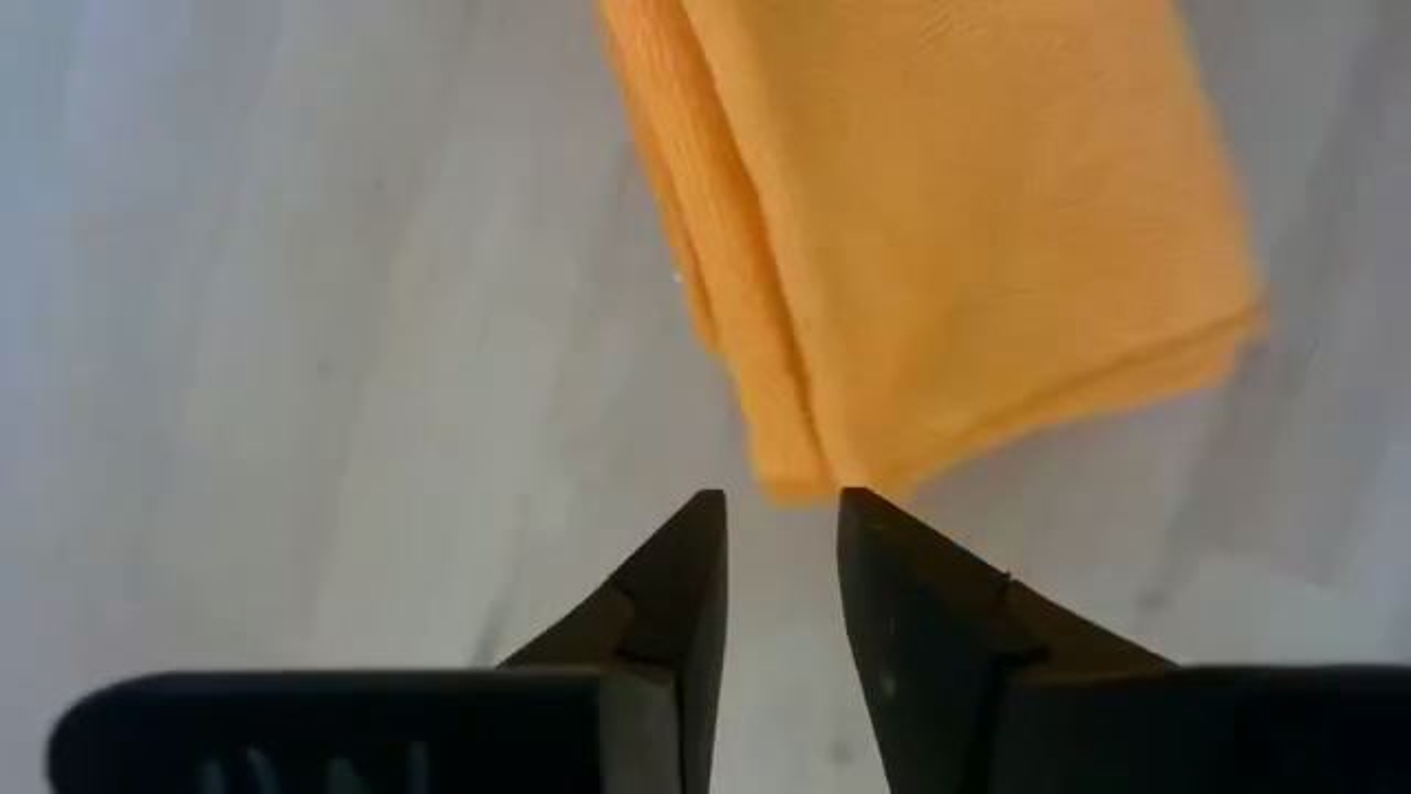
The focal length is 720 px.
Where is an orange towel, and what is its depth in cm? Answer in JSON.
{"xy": [953, 217], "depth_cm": 13.6}
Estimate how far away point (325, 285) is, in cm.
17.6
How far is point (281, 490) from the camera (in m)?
0.180
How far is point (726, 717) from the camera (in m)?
0.166
